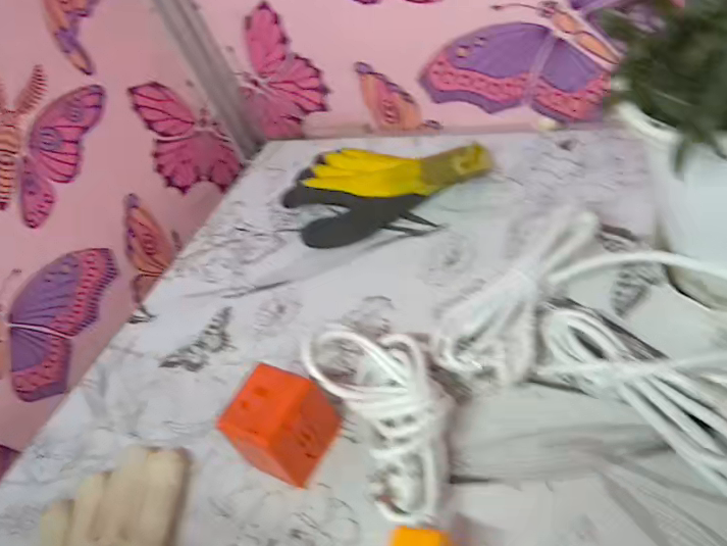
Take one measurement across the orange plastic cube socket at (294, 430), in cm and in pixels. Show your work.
Actual size ≈ 7.7 cm
Edges: (238, 395), (326, 450)
Size in pixels = √((326 - 238)² + (450 - 395)²) = 104 px
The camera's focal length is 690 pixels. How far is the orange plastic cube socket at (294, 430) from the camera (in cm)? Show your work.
Depth = focal length × actual size / size in pixels = 690 × 7.7 / 104 = 51.1 cm
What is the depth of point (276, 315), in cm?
67.4
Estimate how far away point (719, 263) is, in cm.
44.2
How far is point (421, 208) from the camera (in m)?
0.687
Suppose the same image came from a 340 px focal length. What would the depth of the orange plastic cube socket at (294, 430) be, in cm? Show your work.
Depth = focal length × actual size / size in pixels = 340 × 7.7 / 104 = 25.2 cm
